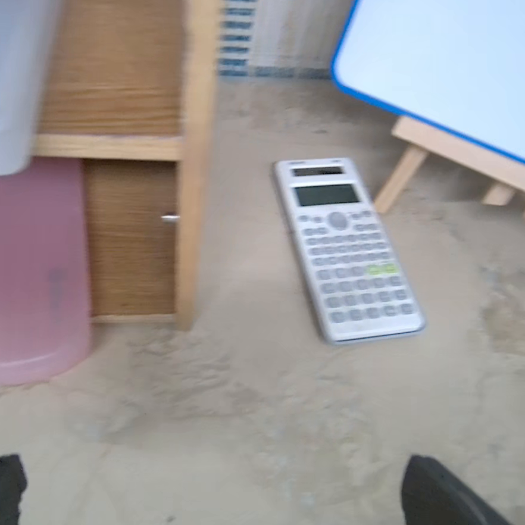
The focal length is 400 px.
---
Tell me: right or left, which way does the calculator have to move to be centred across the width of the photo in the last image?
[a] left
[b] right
[a]
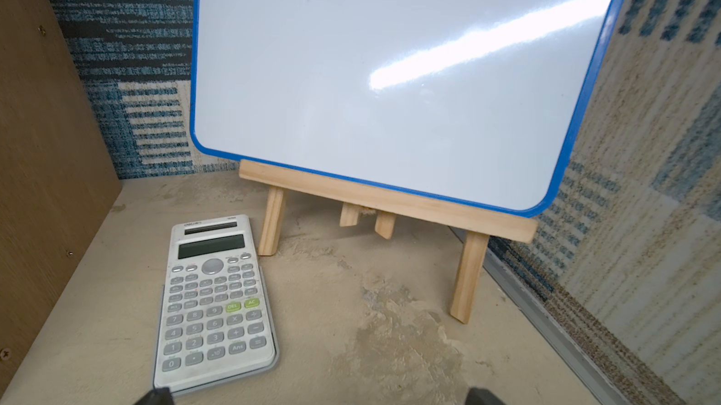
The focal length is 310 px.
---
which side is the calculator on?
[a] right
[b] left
[b]
